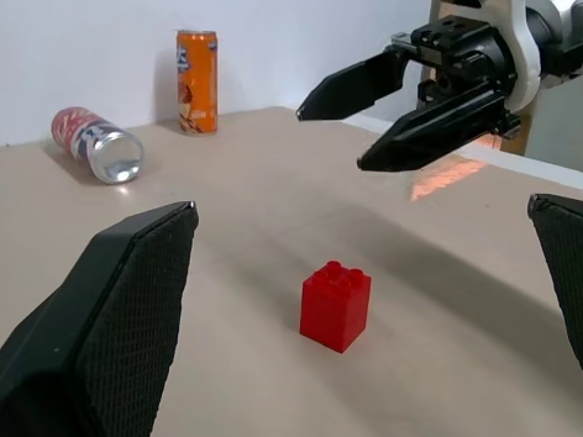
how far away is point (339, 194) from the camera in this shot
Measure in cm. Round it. Approximately 55 centimeters.
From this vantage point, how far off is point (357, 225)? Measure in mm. Approximately 475 millimeters.
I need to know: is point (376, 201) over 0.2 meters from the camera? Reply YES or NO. YES
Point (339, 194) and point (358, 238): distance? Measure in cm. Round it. Somewhere around 11 centimeters.
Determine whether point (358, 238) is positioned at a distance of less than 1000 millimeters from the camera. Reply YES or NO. YES
